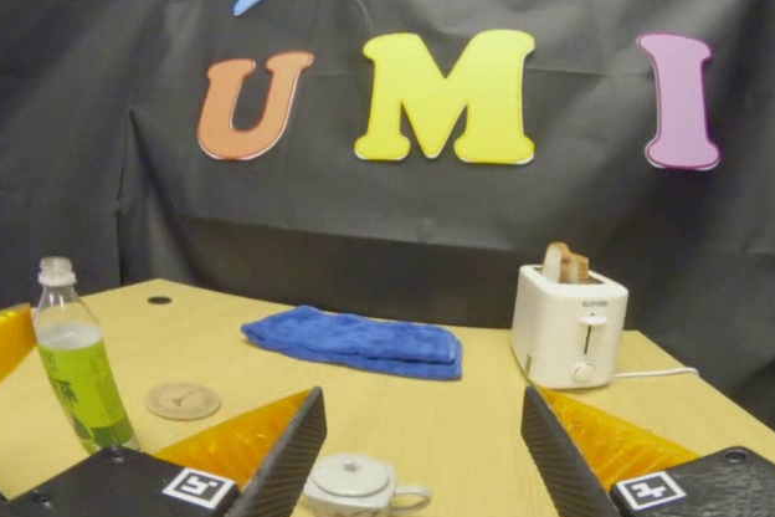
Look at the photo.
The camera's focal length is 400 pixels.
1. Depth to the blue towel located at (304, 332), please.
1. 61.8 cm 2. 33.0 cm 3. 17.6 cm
1.
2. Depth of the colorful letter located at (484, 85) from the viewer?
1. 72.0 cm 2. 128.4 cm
1.
